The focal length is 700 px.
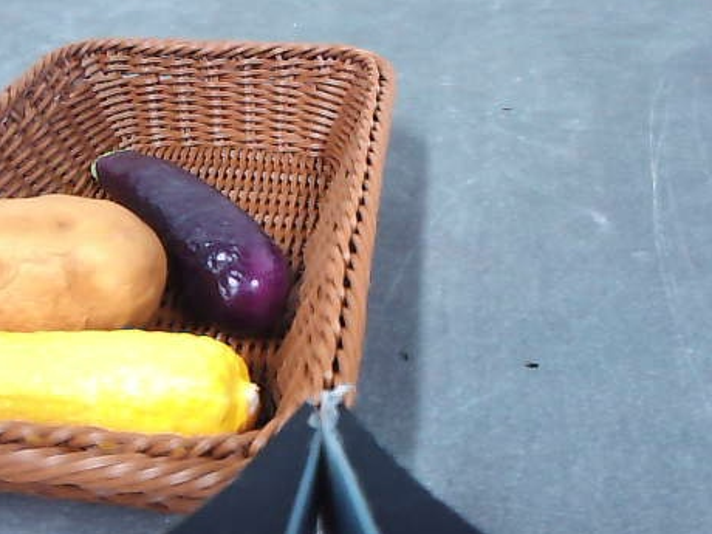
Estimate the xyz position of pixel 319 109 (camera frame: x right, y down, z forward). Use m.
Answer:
(-0.020, -0.089, 0.393)

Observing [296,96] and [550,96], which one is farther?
[550,96]

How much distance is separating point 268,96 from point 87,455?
0.264m

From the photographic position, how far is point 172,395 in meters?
0.207

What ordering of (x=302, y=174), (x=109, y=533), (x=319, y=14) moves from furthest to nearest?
(x=319, y=14) → (x=302, y=174) → (x=109, y=533)

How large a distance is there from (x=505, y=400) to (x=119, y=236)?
6.21 inches

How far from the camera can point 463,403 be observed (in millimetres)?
272

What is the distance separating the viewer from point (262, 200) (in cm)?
36.2

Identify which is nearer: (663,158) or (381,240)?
(381,240)

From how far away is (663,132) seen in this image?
44.9 centimetres

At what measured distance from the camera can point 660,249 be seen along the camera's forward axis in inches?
13.84

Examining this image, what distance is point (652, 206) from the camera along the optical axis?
1.254 feet

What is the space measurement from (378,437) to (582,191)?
20.7 cm

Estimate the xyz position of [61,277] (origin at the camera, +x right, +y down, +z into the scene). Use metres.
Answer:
(-0.100, 0.004, 0.233)

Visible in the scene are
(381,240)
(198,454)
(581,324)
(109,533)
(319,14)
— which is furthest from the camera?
(319,14)

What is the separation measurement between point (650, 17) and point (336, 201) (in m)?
0.445

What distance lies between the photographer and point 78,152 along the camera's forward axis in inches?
14.64

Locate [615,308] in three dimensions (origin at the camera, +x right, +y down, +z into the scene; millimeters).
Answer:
(115, 19, 316)

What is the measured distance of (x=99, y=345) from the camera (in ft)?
0.721

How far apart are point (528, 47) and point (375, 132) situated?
0.978ft

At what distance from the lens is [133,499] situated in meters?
0.209

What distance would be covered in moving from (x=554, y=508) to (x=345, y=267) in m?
0.108

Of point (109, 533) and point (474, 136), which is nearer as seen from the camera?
point (109, 533)
